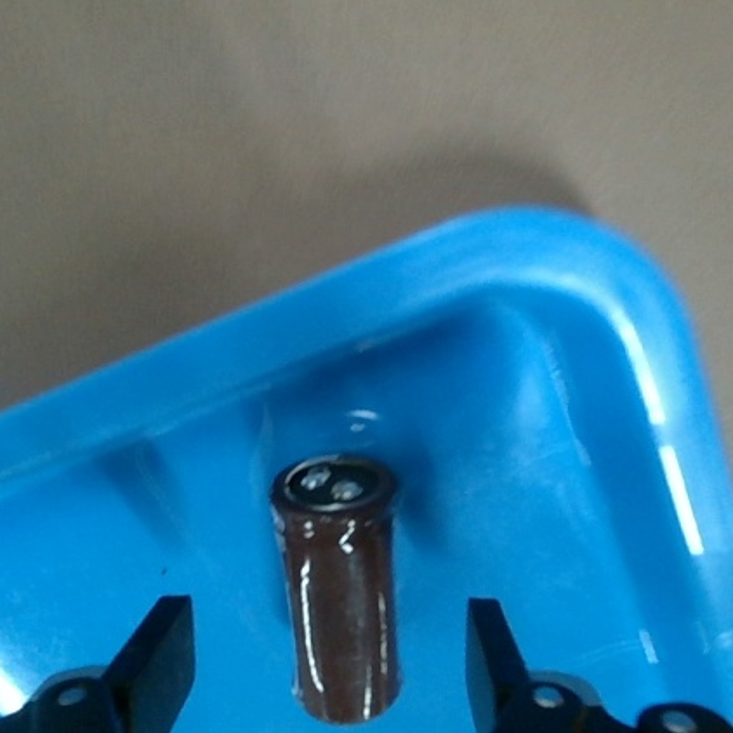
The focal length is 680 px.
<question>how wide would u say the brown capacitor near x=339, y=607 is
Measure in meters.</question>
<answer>0.025 m</answer>
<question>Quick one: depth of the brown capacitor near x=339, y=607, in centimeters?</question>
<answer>15.4 cm</answer>
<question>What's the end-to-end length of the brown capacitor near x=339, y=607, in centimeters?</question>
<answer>6.8 cm</answer>
